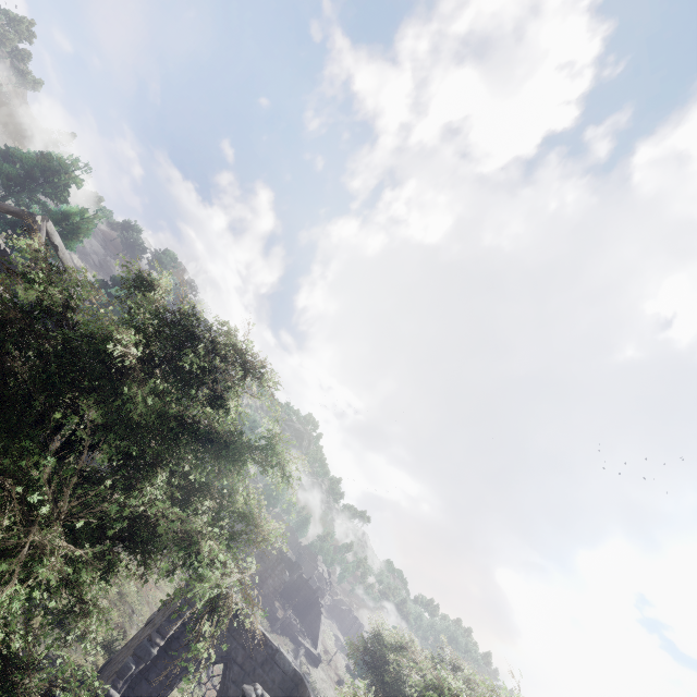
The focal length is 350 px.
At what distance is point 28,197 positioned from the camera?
93.4 feet

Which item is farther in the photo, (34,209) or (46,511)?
(34,209)

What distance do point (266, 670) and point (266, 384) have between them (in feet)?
41.2

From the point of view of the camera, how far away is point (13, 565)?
10.4ft

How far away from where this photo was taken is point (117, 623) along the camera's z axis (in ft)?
48.1

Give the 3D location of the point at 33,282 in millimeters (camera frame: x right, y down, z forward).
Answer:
(-5524, -1154, 6105)

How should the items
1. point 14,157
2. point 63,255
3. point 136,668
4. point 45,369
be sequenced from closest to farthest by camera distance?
point 45,369
point 136,668
point 63,255
point 14,157

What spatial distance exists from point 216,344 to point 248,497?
13.1 ft

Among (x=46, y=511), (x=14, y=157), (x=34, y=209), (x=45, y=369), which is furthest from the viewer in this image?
(x=14, y=157)

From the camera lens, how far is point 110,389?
5137 mm

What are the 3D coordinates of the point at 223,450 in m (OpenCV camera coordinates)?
(-2.12, 1.73, 5.92)

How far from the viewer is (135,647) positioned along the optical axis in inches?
425

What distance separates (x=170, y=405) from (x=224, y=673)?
1289 centimetres

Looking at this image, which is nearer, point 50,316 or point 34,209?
point 50,316

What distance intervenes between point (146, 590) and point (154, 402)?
62.9ft

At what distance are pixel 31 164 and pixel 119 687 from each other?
35.7m

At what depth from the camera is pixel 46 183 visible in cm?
2889

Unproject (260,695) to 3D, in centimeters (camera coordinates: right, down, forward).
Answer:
(-207, 820, 824)

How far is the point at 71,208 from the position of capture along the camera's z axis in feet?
76.8

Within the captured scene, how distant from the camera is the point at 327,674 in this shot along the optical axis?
4184 centimetres

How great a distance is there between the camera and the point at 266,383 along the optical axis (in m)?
6.88

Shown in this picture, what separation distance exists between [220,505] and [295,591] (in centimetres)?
5108
